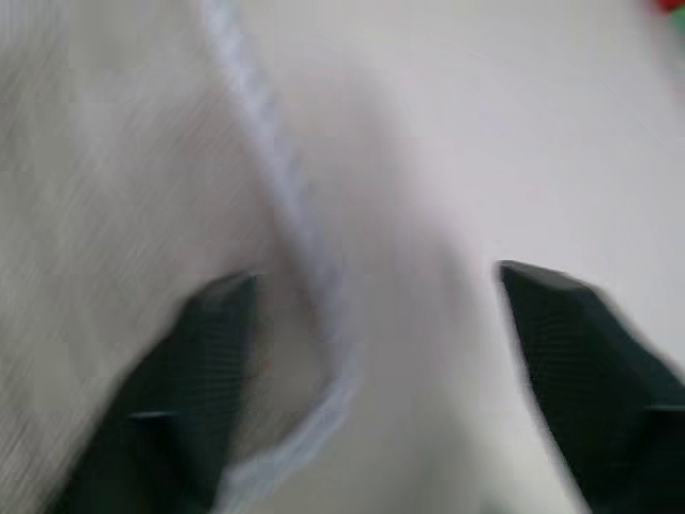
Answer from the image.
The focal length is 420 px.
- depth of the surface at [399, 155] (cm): 15.0
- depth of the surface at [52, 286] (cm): 10.0
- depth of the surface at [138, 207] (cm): 11.2
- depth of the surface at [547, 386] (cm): 8.0
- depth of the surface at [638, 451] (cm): 6.2
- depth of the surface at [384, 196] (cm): 14.2
